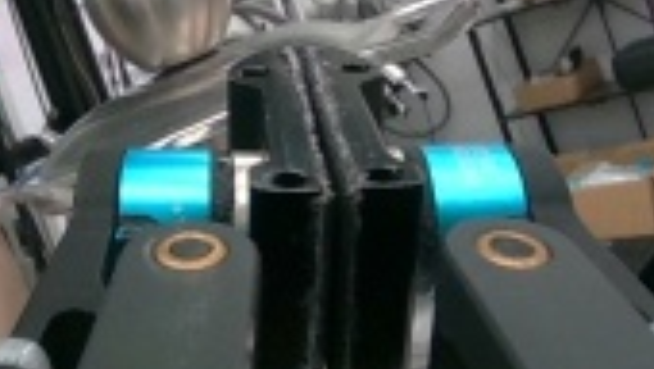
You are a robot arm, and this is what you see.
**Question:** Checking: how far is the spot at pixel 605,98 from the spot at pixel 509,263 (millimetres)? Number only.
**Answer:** 3110

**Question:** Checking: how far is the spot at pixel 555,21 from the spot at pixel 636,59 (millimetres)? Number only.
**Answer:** 389

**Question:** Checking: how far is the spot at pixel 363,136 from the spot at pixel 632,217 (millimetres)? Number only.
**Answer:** 2521

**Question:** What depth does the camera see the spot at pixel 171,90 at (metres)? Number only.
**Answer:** 0.168

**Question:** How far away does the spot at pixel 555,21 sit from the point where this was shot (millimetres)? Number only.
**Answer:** 3189

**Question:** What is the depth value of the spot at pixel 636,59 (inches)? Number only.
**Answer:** 114.1

